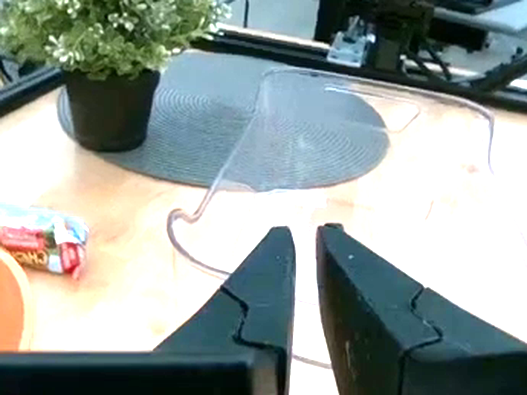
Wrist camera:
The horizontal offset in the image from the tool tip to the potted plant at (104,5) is 0.124 meters left.
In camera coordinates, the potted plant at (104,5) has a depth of 0.369 meters.
